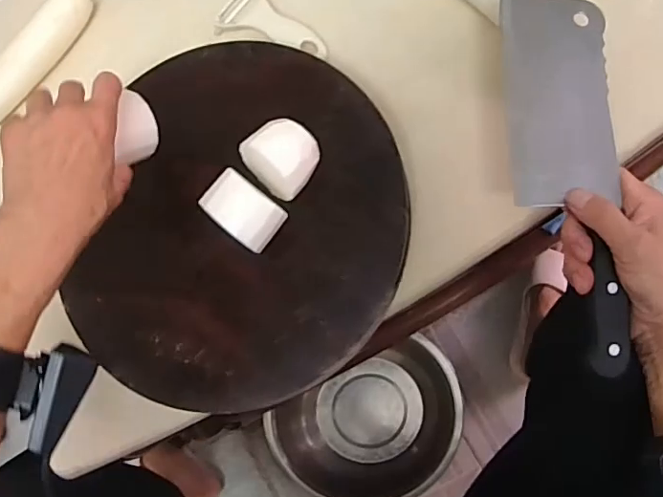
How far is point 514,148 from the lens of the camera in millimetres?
389

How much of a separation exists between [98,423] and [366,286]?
0.287 m

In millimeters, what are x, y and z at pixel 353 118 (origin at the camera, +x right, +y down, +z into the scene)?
(18, -102, 456)

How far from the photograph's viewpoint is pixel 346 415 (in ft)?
4.171

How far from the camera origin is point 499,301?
2.972ft

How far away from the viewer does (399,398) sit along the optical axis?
2.997 feet

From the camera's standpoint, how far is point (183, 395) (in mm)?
446

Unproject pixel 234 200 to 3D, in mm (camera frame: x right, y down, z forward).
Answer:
(-68, -34, 411)

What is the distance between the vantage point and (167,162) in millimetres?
475

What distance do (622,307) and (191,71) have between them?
1.309 ft

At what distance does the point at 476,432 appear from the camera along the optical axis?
88.2 centimetres

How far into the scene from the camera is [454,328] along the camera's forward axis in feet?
3.049

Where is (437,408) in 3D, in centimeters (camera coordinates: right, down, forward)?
(16.4, 24.9, 88.2)

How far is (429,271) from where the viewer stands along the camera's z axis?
1.571 feet
